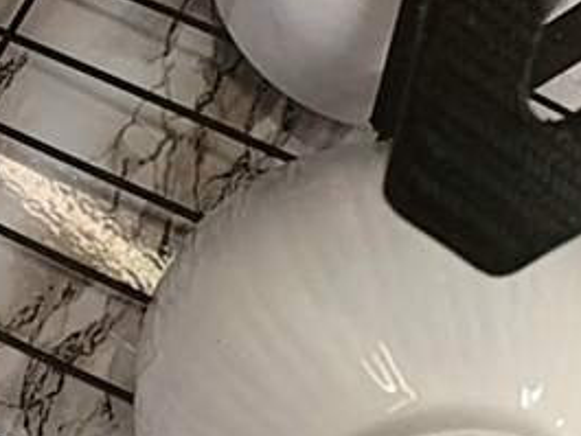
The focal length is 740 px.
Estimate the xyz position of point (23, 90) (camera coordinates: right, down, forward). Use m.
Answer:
(-0.086, -0.041, 0.226)

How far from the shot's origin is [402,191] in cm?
6.5

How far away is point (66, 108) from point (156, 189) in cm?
4.0

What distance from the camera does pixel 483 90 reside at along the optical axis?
0.06 meters

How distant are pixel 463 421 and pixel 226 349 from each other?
0.132 feet

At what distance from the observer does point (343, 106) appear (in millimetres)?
204

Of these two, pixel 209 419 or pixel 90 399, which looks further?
pixel 90 399

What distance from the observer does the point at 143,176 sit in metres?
0.23

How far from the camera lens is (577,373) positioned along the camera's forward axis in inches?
4.51

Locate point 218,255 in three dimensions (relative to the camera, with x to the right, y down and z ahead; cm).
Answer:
(-1.3, 0.6, 13.0)

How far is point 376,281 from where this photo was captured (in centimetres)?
11.5

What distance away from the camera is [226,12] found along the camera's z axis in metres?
0.20

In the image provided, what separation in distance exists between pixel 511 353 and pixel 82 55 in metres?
0.17

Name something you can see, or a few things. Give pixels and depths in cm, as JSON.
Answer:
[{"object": "small white ribbed bowl", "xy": [391, 412], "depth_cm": 10.8}]

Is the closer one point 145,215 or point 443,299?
point 443,299

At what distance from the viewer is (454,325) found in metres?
0.11

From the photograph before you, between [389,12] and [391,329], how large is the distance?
9.7 centimetres
